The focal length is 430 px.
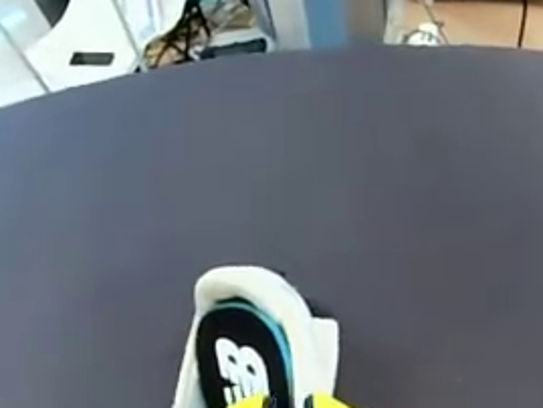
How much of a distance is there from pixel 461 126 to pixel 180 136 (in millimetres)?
291

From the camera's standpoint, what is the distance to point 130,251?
0.39 m

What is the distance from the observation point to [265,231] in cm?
36.9

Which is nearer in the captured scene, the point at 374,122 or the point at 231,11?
the point at 374,122

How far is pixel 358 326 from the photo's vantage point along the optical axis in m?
0.31

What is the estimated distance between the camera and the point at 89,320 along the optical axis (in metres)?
0.36

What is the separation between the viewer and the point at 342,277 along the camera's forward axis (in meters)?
0.33

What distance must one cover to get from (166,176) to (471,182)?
29.4 cm

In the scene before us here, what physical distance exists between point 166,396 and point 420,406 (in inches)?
7.69

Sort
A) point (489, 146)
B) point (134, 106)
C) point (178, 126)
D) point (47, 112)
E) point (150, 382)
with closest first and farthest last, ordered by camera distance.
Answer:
point (150, 382), point (489, 146), point (178, 126), point (134, 106), point (47, 112)

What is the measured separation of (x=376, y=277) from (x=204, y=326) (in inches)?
6.02

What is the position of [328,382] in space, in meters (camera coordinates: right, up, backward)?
(0.039, -0.126, -0.282)

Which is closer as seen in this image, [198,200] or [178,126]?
[198,200]

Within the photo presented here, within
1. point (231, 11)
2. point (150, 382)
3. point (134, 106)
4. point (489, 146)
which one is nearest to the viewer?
point (150, 382)

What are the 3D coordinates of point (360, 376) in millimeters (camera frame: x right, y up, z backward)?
(64, -126, -289)

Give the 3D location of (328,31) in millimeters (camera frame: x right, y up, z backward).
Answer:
(104, 329, -761)

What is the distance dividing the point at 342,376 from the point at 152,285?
7.11 inches

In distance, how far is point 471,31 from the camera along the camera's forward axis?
157.3cm

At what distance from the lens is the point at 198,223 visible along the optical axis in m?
0.39

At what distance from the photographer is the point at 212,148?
0.43 meters

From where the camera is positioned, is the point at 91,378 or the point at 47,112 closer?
the point at 91,378

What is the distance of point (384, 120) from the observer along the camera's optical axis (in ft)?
1.34

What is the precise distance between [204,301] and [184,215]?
0.576ft
